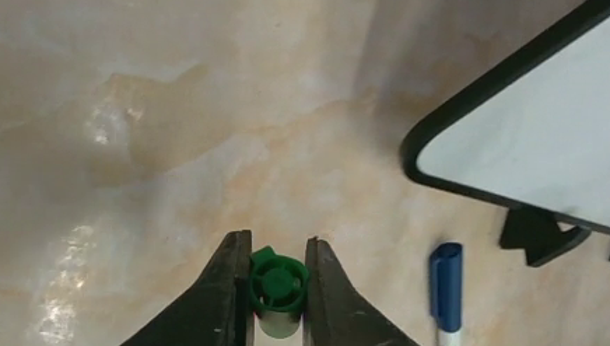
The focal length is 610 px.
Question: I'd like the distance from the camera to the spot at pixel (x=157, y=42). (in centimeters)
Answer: Maybe 15.7 cm.

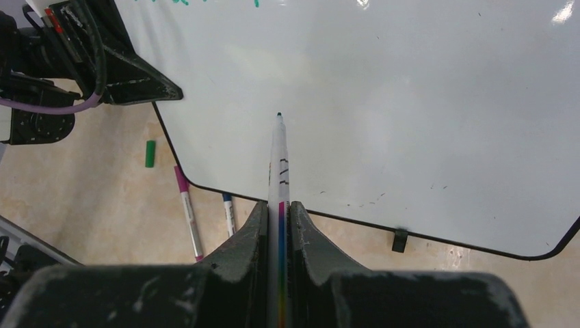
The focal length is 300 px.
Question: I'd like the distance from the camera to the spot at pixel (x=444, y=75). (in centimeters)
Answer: Maybe 21.7 cm.

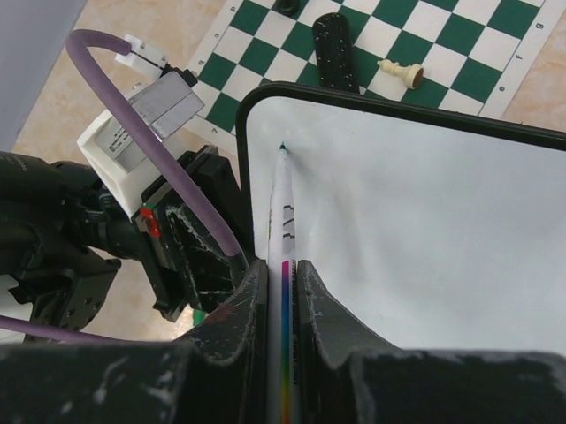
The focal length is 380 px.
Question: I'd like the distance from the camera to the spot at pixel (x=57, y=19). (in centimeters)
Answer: Maybe 52.1 cm.

